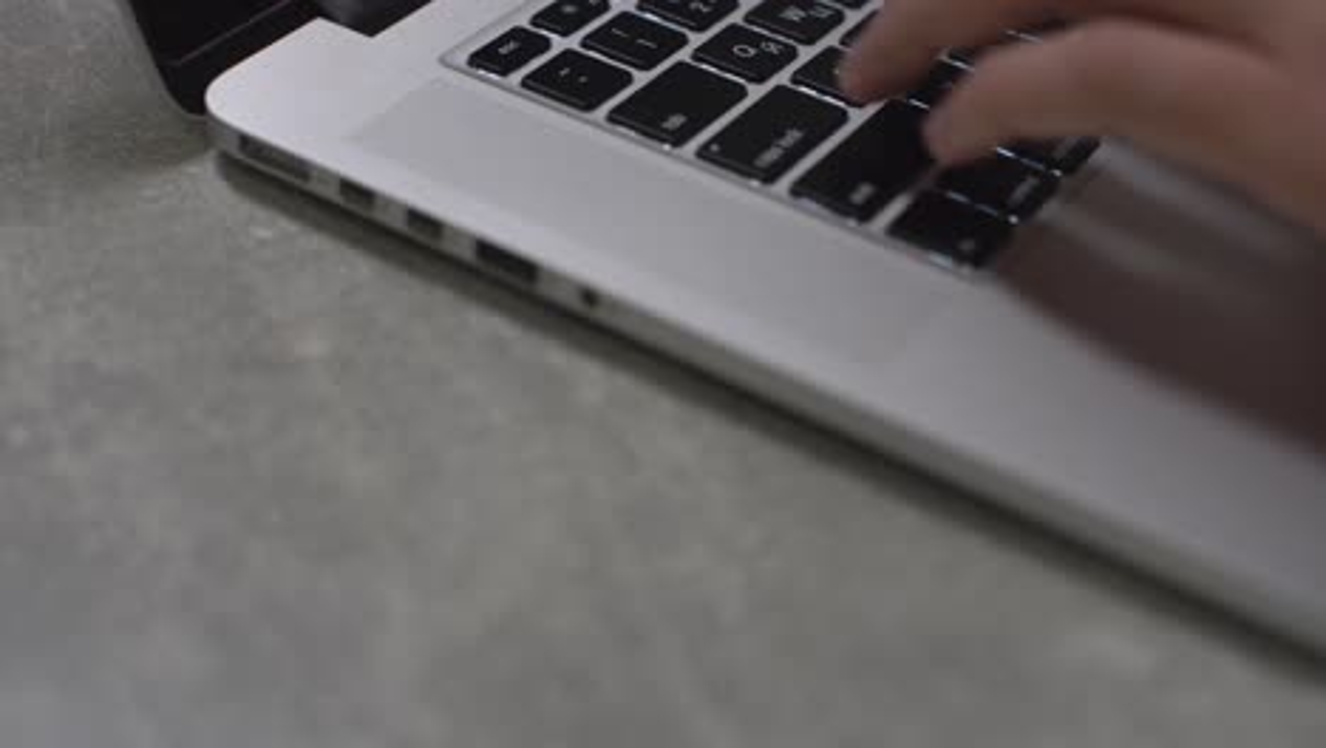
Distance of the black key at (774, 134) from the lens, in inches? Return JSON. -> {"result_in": 15.6}
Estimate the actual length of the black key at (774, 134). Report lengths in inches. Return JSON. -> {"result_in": 1.0}
